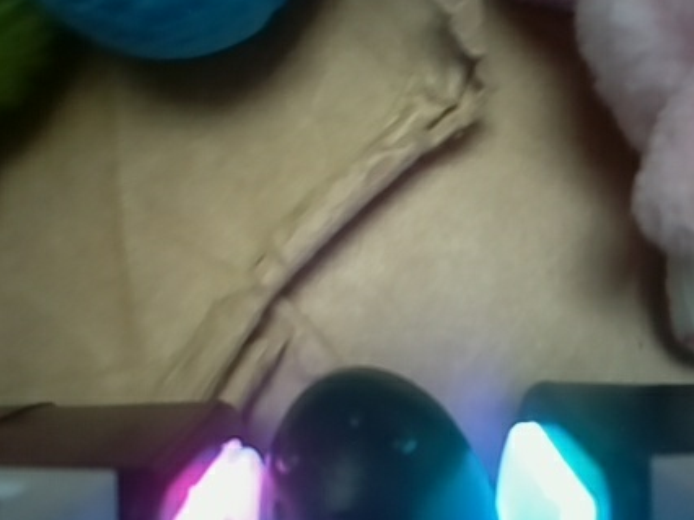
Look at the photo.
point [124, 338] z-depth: 2.9 inches
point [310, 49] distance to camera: 3.0 inches
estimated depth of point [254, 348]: 2.7 inches
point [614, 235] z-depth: 2.6 inches
